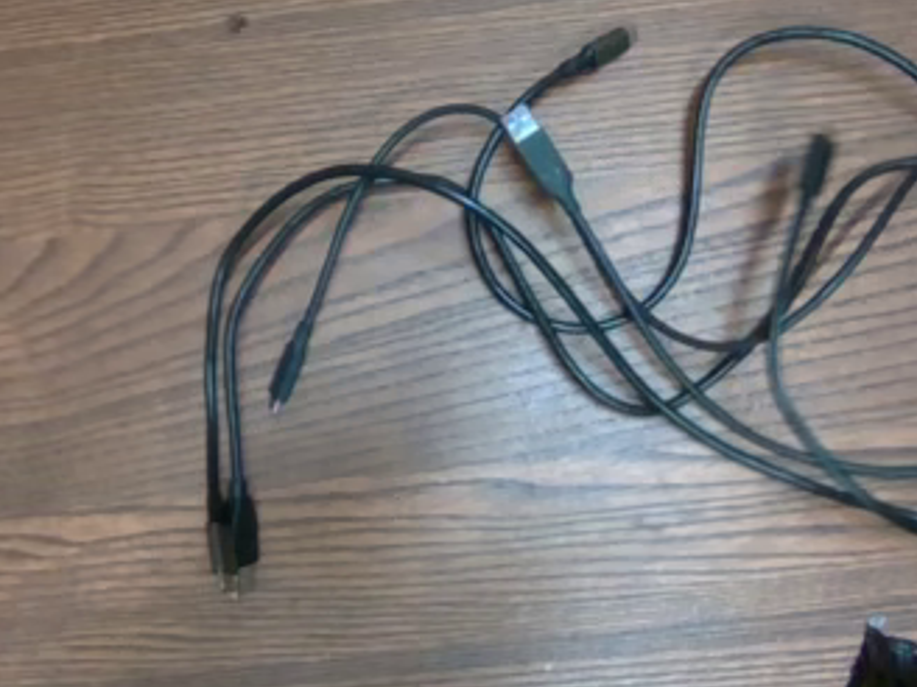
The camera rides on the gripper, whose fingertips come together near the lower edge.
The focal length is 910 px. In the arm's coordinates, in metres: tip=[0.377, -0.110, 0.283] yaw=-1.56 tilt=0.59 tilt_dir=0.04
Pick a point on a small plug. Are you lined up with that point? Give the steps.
Small plug: at (292, 358)
Spot straight below the gripper: (431, 531)
Offset right in the picture ~ -0.060 m
Offset up in the picture ~ 0.073 m
Picture right, in the arm's axes = (cos(yaw), sin(yaw)) = (cos(-1.56), sin(-1.56)) = (0.011, -1.000)
Picture up, in the arm's axes = (-sin(yaw), cos(yaw)) = (1.000, 0.011)
Move = offset right * picture right + offset up * picture up = -0.060 * (0.011, -1.000) + 0.073 * (1.000, 0.011) = (0.072, 0.061) m
Goal = tip + move = (0.377, -0.110) + (0.072, 0.061) = (0.449, -0.049) m
Length of the move = sqrt(0.072**2 + 0.061**2) = 0.094 m
Lined up (within 0.02 m)? 0.094 >= 0.02, so no
